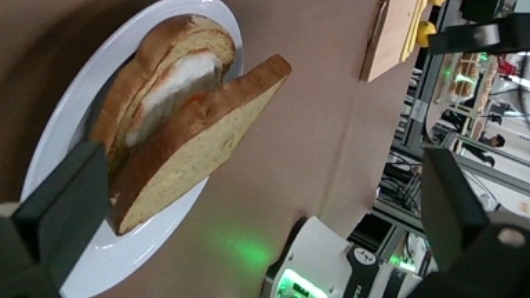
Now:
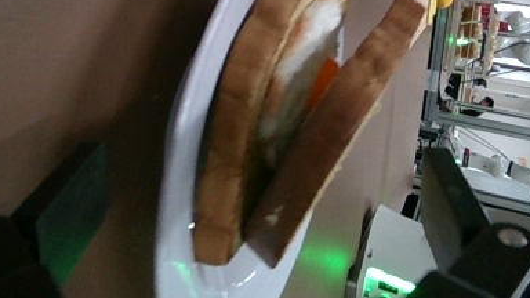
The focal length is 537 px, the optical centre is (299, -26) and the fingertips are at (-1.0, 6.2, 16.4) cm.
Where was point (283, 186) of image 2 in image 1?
[122, 181]
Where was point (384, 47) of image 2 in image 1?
[222, 98]
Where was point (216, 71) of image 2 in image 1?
[91, 95]
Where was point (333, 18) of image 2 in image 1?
[202, 68]
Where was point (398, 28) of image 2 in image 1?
[253, 83]
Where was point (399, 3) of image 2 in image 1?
[265, 63]
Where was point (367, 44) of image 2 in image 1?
[209, 94]
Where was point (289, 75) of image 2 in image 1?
[151, 105]
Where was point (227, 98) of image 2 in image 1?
[105, 113]
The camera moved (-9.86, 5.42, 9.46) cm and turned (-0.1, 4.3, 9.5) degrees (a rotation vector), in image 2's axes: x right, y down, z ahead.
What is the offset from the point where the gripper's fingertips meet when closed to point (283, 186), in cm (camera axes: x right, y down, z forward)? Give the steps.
In image 1: (122, 181)
Lens distortion: small
With the camera's turn undone = (122, 181) rotated by (0.1, -4.3, -9.5) degrees = (114, 216)
Disparity in x = 114 − 283 = -169 px
Pixels from centre = 114 − 299 = -185 px
Depth = (focal length × move right − pixels from centre × move ahead) / disparity = (537 × (-9.86) − (-185) × 9.46) / (-169) = (-5294.82 − (-1750.1)) / (-169) = -3544.72 / (-169) = 21.0 cm
Right of the camera = (x − centre x) × depth / focal length = (283 − 299) × 21.0 / 537 = -0.6 cm
Down from the camera = (y − centre y) × depth / focal length = (186 − (-26)) × 21.0 / 537 = 8.3 cm
From the fingertips = (right, down, depth) − fingertips = (-0.6, 8.3, 21.0) − (-1.0, 6.2, 16.4) = (0.4, 2.1, 4.6) cm
Between the fingers? no
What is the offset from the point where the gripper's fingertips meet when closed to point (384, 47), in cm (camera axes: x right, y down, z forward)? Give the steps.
In image 1: (222, 98)
Lens distortion: small
With the camera's turn undone = (222, 98) rotated by (0.1, -4.3, -9.5) degrees = (202, 113)
Disparity in x = 202 − 384 = -182 px
Pixels from centre = 202 − 299 = -97 px
Depth = (focal length × move right − pixels from centre × move ahead) / disparity = (537 × (-9.86) − (-97) × 9.46) / (-182) = (-5294.82 − (-917.62)) / (-182) = -4377.2 / (-182) = 24.1 cm
Right of the camera = (x − centre x) × depth / focal length = (384 − 299) × 24.1 / 537 = 3.8 cm
Down from the camera = (y − centre y) × depth / focal length = (47 − (-26)) × 24.1 / 537 = 3.3 cm
From the fingertips = (right, down, depth) − fingertips = (3.8, 3.3, 24.1) − (-1.0, 6.2, 16.4) = (4.8, -2.9, 7.7) cm
Between the fingers? no
